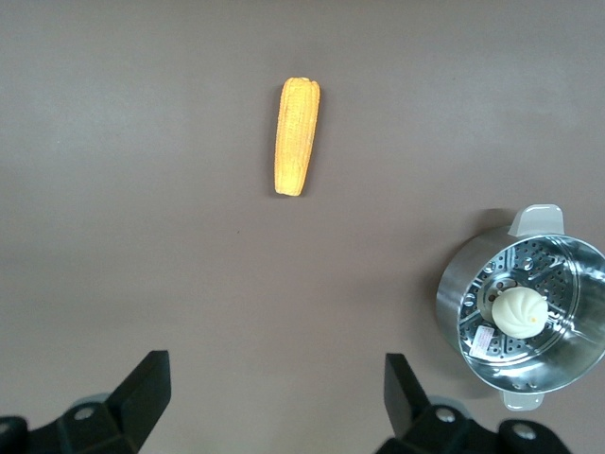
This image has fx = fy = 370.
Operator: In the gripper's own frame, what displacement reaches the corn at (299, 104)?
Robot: 0.6 centimeters right, 18.2 centimeters up, 32.9 centimeters forward
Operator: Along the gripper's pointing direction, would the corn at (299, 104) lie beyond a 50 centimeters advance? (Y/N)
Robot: N
